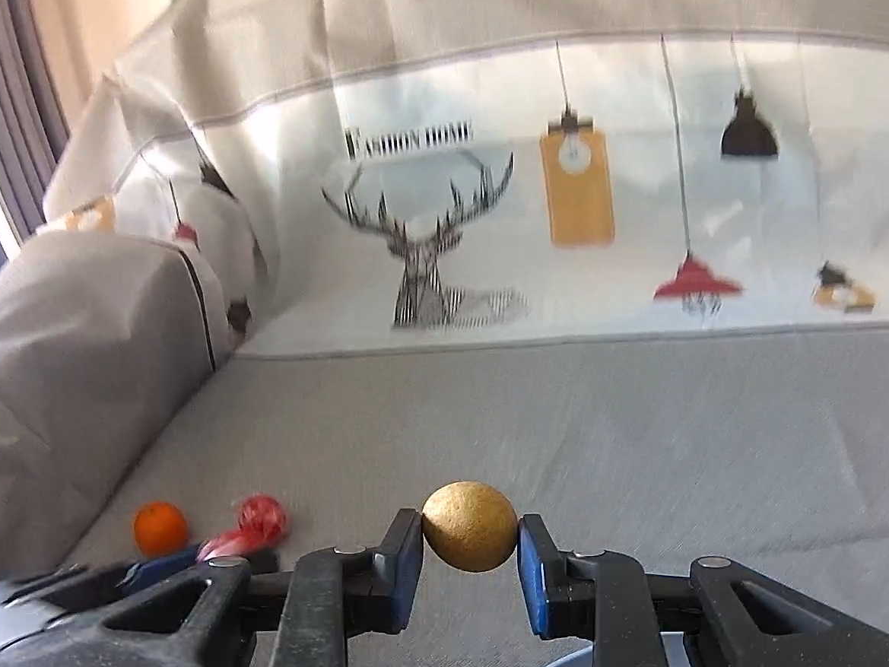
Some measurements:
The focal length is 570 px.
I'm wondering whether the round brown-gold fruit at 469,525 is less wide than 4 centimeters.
yes
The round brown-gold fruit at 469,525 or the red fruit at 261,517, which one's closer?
round brown-gold fruit
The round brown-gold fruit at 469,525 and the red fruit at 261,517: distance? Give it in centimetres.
24.2
